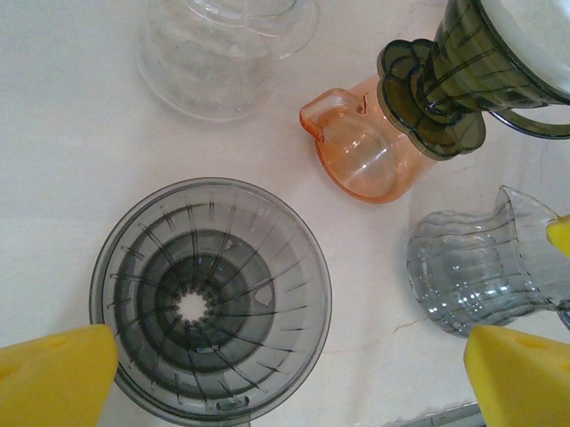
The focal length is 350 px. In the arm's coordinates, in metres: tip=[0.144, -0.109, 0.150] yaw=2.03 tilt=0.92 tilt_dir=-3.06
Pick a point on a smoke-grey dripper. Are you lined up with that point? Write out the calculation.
Smoke-grey dripper: pixel (209, 303)
Spot straight below the gripper: (203, 348)
Gap right in the picture ≈ 0.009 m
Gap up in the picture ≈ 0.028 m
Picture right, in the arm's axes = (cos(yaw), sin(yaw)) = (cos(2.03), sin(2.03)) = (-0.443, 0.896)
Picture up, in the arm's axes = (-sin(yaw), cos(yaw)) = (-0.896, -0.443)
Move = gap right × picture right + gap up × picture up = 0.009 × (-0.443, 0.896) + 0.028 × (-0.896, -0.443) = (-0.029, -0.004) m
Target = tip + move = (0.144, -0.109) + (-0.029, -0.004) = (0.115, -0.113) m
Length of the move = √((-0.029)² + (-0.004)²) = 0.029 m
Lined up (within 0.02 m)? 0.029 ≥ 0.02, so no
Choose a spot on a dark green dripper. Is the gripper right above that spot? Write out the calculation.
Dark green dripper: pixel (441, 99)
Spot straight below the gripper: (203, 348)
Gap right in the picture ≈ 0.123 m
Gap up in the picture ≈ 0.148 m
Picture right, in the arm's axes = (cos(yaw), sin(yaw)) = (cos(2.03), sin(2.03)) = (-0.443, 0.896)
Picture up, in the arm's axes = (-sin(yaw), cos(yaw)) = (-0.896, -0.443)
Move = gap right × picture right + gap up × picture up = 0.123 × (-0.443, 0.896) + 0.148 × (-0.896, -0.443) = (-0.187, 0.045) m
Target = tip + move = (0.144, -0.109) + (-0.187, 0.045) = (-0.043, -0.064) m
Length of the move = √((-0.187)² + 0.045²) = 0.192 m
Lined up (within 0.02 m)? 0.192 ≥ 0.02, so no
